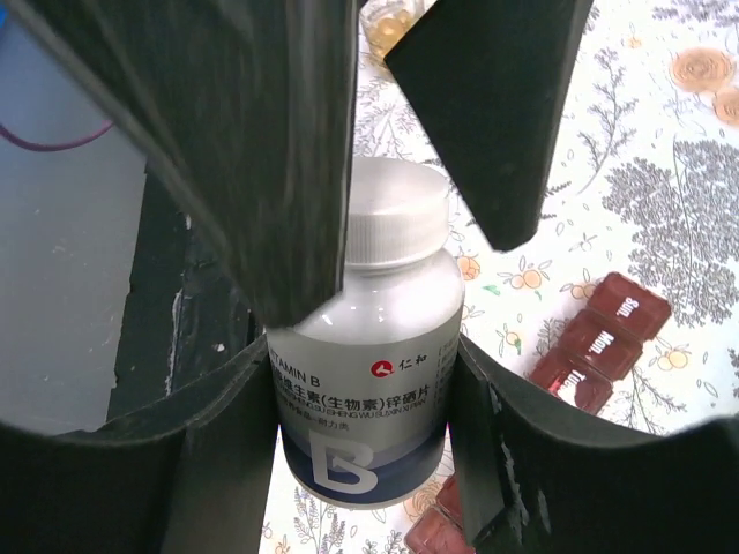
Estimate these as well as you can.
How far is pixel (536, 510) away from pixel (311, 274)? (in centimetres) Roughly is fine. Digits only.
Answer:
5
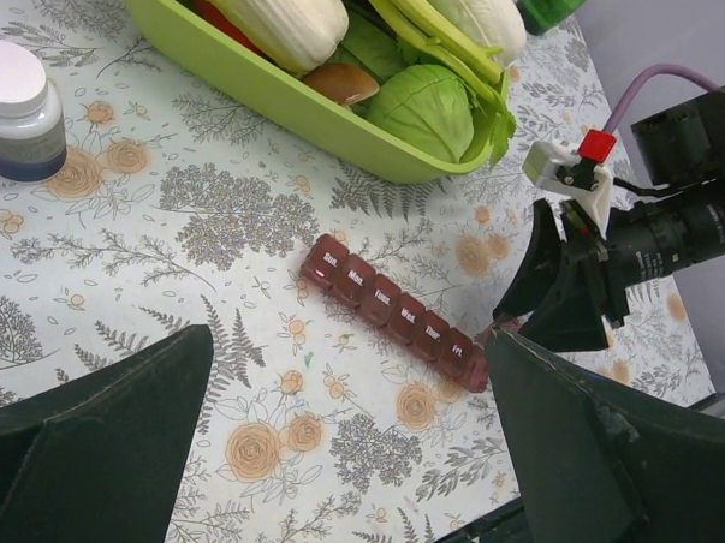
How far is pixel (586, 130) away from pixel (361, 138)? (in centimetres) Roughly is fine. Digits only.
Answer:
44
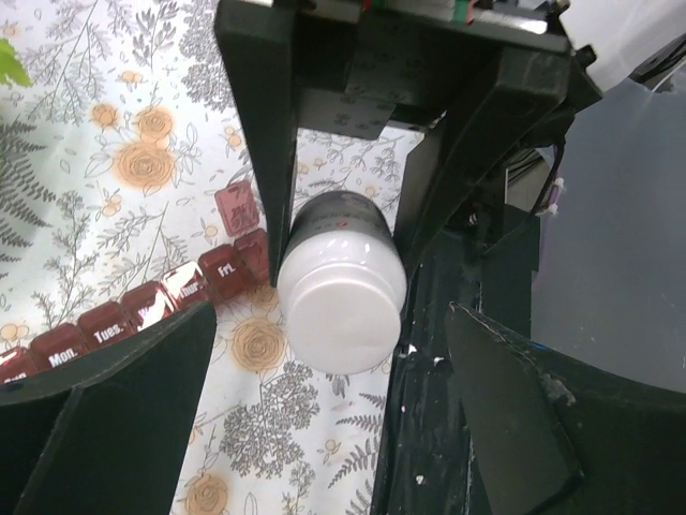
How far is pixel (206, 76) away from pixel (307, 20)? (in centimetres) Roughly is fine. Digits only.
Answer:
30
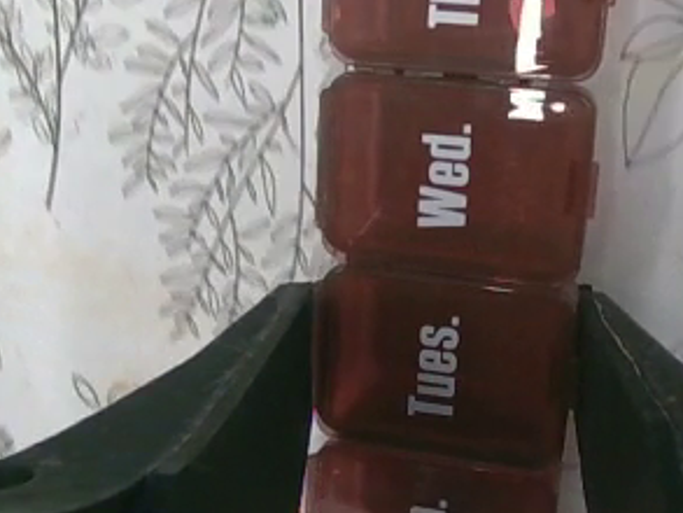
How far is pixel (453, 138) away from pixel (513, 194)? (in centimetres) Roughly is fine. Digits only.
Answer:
1
